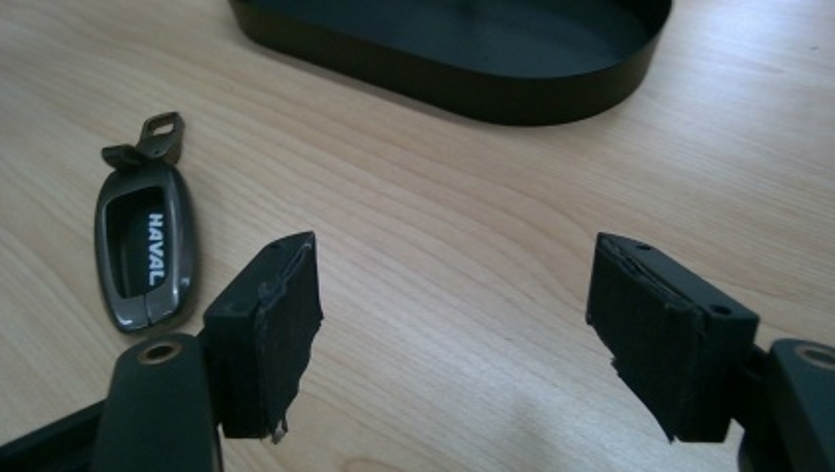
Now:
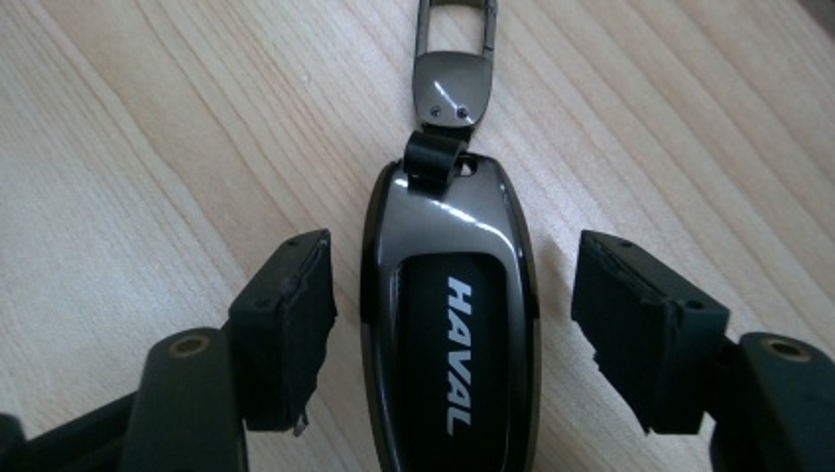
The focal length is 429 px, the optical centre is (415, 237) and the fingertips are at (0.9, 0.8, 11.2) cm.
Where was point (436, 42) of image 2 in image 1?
[157, 132]
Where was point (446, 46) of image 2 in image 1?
[161, 132]
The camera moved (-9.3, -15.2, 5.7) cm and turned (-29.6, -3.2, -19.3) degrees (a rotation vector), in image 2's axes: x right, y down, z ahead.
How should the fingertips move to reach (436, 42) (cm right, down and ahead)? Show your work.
Match in image 1: (157, 132)
Lens distortion: small
Without the rotation = (157, 132) rotated by (29.6, 3.2, 19.3) degrees = (205, -277)
Disparity in y = -277 − 42 = -319 px
Pixels from centre = -277 − 237 = -514 px
Depth = (focal length × move down − pixels from centre × move ahead) ÷ disparity = (429 × (-15.2) − (-514) × 5.7) ÷ (-319) = (-6520.8 − (-2929.8)) ÷ (-319) = -3591 ÷ (-319) = 11.3 cm
Right of the camera = (x − centre x) × depth ÷ focal length = (436 − 415) × 11.3 ÷ 429 = 0.6 cm
Down from the camera = (y − centre y) × depth ÷ focal length = (42 − 237) × 11.3 ÷ 429 = -5.1 cm
Offset = (right, down, depth) − fingertips = (0.6, -5.1, 11.3) − (0.9, 0.8, 11.2) = (-0.3, -5.9, 0.1) cm
Between the fingers? no
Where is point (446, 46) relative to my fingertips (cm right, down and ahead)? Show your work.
Match in image 1: (161, 132)
Lens distortion: small
Without the rotation = (161, 132) rotated by (29.6, 3.2, 19.3) degrees = (210, -275)
Disparity in y = -275 − 46 = -321 px
Pixels from centre = -275 − 237 = -512 px
Depth = (focal length × move down − pixels from centre × move ahead) ÷ disparity = (429 × (-15.2) − (-512) × 5.7) ÷ (-321) = (-6520.8 − (-2918.4)) ÷ (-321) = -3602.4 ÷ (-321) = 11.2 cm
Right of the camera = (x − centre x) × depth ÷ focal length = (446 − 415) × 11.2 ÷ 429 = 0.8 cm
Down from the camera = (y − centre y) × depth ÷ focal length = (46 − 237) × 11.2 ÷ 429 = -5.0 cm
Offset = (right, down, depth) − fingertips = (0.8, -5.0, 11.2) − (0.9, 0.8, 11.2) = (-0.1, -5.8, 0.0) cm
Between the fingers? no
